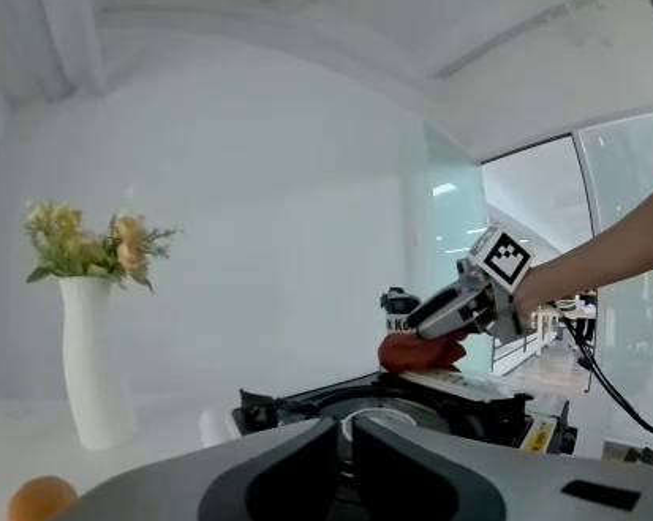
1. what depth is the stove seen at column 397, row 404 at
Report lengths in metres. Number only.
0.22
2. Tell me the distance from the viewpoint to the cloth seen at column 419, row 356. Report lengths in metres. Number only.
0.31
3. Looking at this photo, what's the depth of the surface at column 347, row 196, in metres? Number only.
1.27
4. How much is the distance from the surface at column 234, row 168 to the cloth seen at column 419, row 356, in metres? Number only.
1.05
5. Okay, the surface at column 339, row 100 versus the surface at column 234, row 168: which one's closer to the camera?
surface at column 234, row 168
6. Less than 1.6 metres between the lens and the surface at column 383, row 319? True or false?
true
